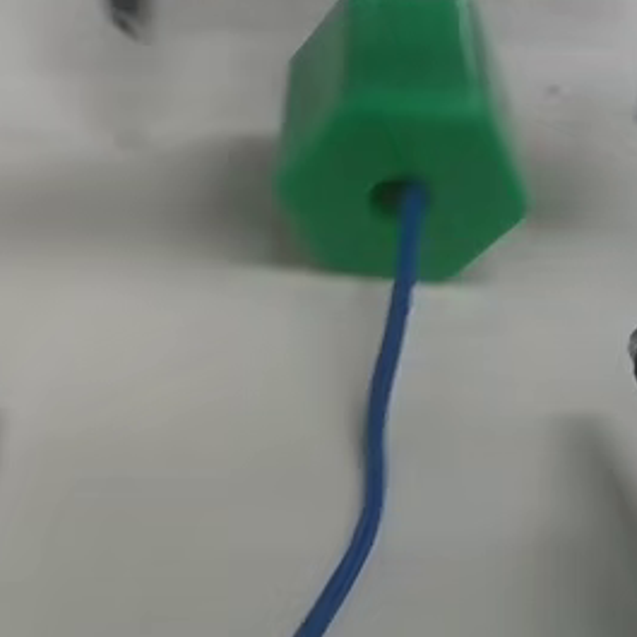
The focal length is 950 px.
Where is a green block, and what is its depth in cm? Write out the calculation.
Pixel: (390, 90)
Endpoints: (281, 164), (501, 106)
Size in pixels = √((501 - 281)² + (164 - 106)²) = 228 px
True size ≈ 2.7 cm
Distance = focal length × true size / size in pixels = 950 × 2.7 / 228 = 11.2 cm
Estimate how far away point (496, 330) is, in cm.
12.2
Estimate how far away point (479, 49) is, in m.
0.119
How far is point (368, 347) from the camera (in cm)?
11.9
